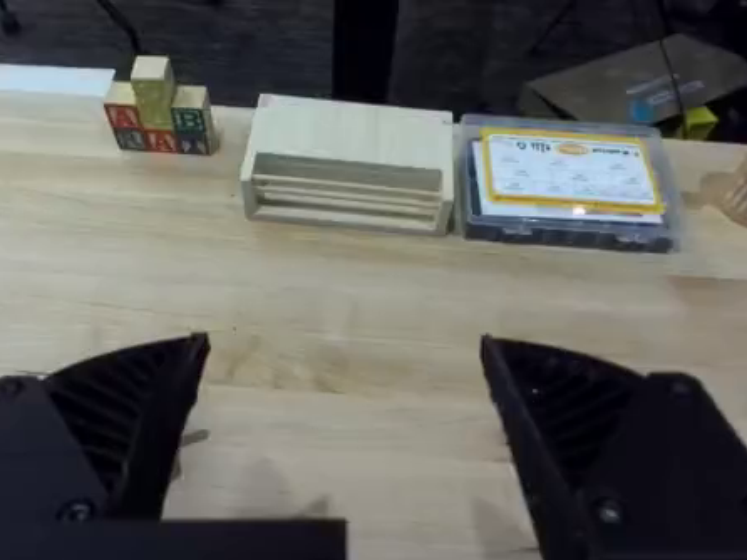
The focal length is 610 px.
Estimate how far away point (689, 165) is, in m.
0.636
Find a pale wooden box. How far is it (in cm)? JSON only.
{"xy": [349, 165], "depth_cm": 54.5}
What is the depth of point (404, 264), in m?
0.549
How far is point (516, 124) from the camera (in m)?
0.603
